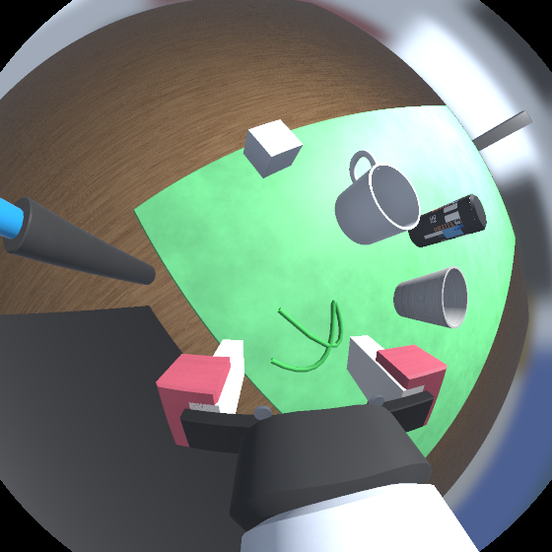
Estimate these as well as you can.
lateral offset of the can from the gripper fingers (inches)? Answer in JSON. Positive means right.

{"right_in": 9.2}

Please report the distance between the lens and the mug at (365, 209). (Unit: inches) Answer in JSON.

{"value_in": 8.5}

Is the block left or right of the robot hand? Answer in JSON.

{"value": "left"}

